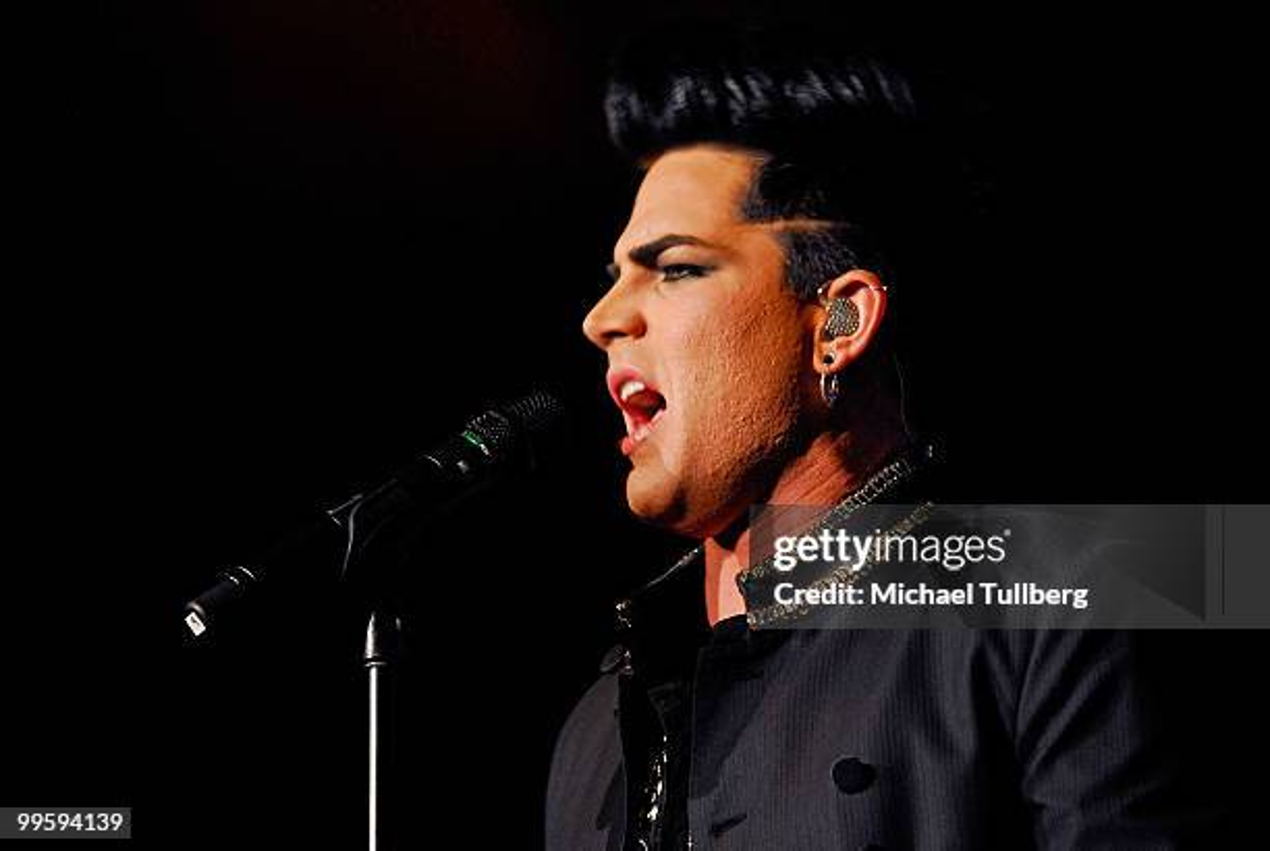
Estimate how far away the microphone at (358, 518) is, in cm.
504.7
